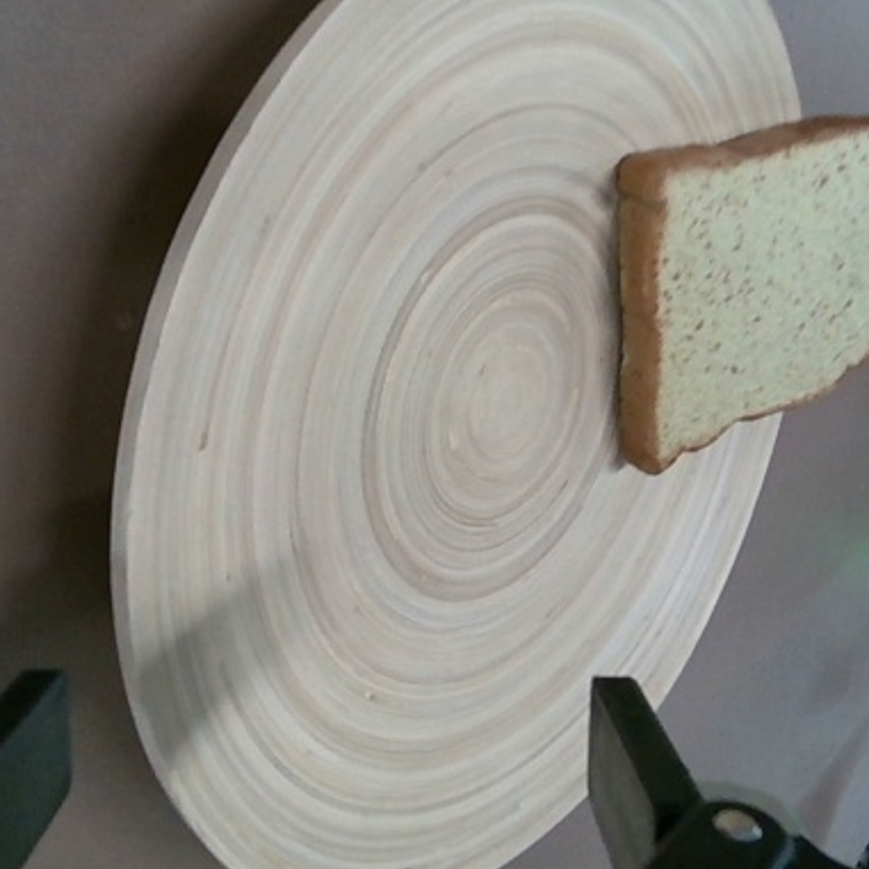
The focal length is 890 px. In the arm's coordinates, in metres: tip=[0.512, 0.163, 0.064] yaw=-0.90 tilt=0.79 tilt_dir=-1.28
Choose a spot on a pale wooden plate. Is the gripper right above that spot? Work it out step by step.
Pale wooden plate: at (388, 543)
Going straight down, the gripper lands at: (213, 600)
Gap right in the picture ≈ 0.067 m
Gap up in the picture ≈ -0.023 m (as if seen from straight overhead; perspective puts the point's pixel above the landing spot)
Picture right, in the arm's axes = (cos(yaw), sin(yaw)) = (cos(-0.90), sin(-0.90)) = (0.622, -0.783)
Picture up, in the arm's axes = (-sin(yaw), cos(yaw)) = (0.783, 0.622)
Move = gap right × picture right + gap up × picture up = 0.067 × (0.622, -0.783) + (-0.023) × (0.783, 0.622) = (0.024, -0.067) m
Target = tip + move = (0.512, 0.163) + (0.024, -0.067) = (0.536, 0.096) m
Distance to move = √(0.024² + (-0.067)²) = 0.071 m
Lined up (within 0.02 m)? 0.071 ≥ 0.02, so no
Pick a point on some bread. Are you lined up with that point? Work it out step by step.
Bread: at (774, 240)
Going straight down, the gripper lands at: (213, 600)
Gap right in the picture ≈ 0.223 m
Gap up in the picture ≈ 0.045 m
Picture right, in the arm's axes = (cos(yaw), sin(yaw)) = (cos(-0.90), sin(-0.90)) = (0.622, -0.783)
Picture up, in the arm's axes = (-sin(yaw), cos(yaw)) = (0.783, 0.622)
Move = gap right × picture right + gap up × picture up = 0.223 × (0.622, -0.783) + 0.045 × (0.783, 0.622) = (0.174, -0.147) m
Target = tip + move = (0.512, 0.163) + (0.174, -0.147) = (0.686, 0.016) m
Distance to move = √(0.174² + (-0.147)²) = 0.228 m
Lined up (within 0.02 m)? 0.228 ≥ 0.02, so no
